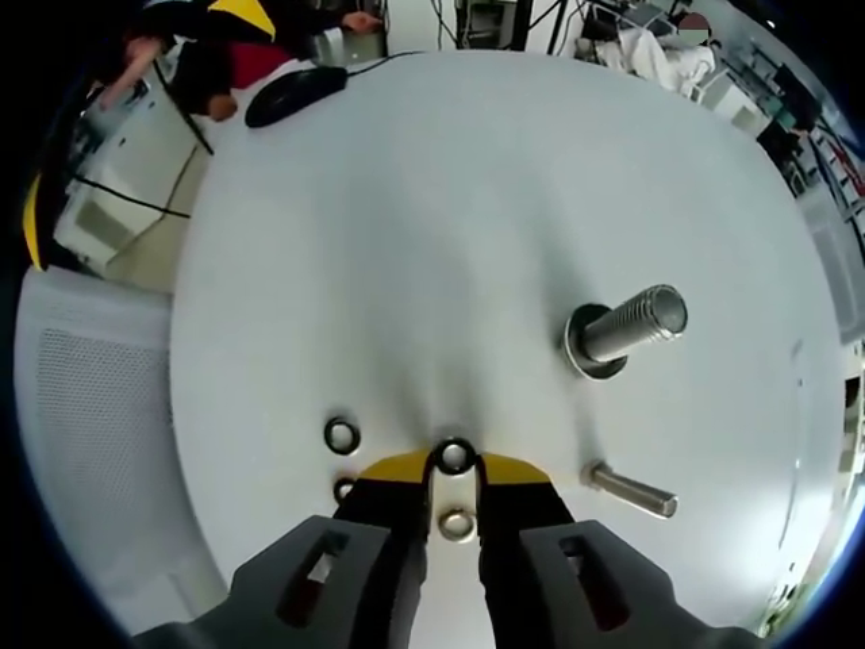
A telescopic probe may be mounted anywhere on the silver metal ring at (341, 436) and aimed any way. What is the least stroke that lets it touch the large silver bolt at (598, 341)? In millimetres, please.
97
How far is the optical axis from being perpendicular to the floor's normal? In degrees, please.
75
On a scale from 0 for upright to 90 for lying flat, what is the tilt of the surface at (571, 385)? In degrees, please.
90
